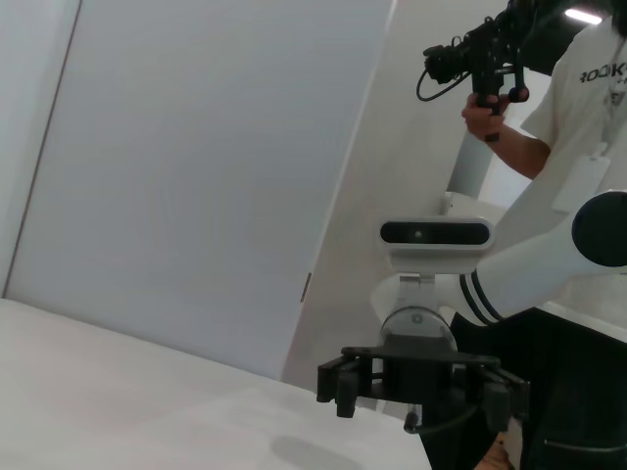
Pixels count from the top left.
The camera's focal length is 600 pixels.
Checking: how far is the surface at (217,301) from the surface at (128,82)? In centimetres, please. 30.9 centimetres
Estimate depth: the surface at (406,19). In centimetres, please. 172.1 centimetres
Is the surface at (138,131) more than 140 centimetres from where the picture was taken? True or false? false
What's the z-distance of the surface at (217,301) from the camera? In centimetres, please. 81.0 centimetres
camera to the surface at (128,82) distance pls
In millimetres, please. 779 millimetres
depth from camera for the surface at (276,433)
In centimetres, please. 64.3 centimetres
